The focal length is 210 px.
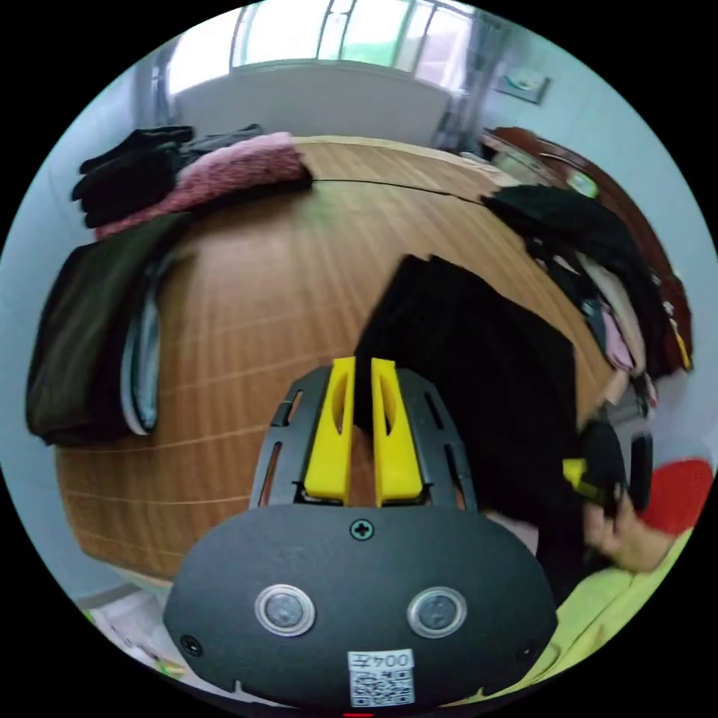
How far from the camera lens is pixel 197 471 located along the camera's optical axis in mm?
201

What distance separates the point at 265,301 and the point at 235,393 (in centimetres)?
15.2

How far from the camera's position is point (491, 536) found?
4.1cm

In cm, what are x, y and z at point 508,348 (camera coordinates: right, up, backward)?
(25.3, 3.1, -31.1)

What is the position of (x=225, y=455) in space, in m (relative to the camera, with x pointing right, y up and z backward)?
(-0.169, -0.110, -0.217)

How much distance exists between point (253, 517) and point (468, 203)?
1.009m

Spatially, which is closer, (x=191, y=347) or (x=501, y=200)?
(x=191, y=347)

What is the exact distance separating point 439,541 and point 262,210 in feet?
2.084

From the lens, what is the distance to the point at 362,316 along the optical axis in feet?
1.060

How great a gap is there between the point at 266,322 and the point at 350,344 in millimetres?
132

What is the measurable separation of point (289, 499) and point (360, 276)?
1.191ft

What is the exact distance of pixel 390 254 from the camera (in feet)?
1.295

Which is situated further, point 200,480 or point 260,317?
point 260,317

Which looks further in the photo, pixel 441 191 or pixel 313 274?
pixel 441 191

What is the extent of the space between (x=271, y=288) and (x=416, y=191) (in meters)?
0.629

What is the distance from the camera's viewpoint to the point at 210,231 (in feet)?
1.210

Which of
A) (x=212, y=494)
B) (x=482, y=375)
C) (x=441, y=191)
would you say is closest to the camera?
(x=212, y=494)

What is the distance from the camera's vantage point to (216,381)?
0.251m

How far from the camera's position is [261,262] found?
1.126 feet

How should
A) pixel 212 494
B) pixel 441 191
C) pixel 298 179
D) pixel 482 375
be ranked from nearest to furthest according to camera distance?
pixel 212 494
pixel 482 375
pixel 298 179
pixel 441 191

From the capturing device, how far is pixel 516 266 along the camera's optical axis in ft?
1.591

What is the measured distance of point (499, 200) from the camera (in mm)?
598

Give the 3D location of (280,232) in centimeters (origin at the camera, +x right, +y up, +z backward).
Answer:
(-17.3, 28.6, -38.3)
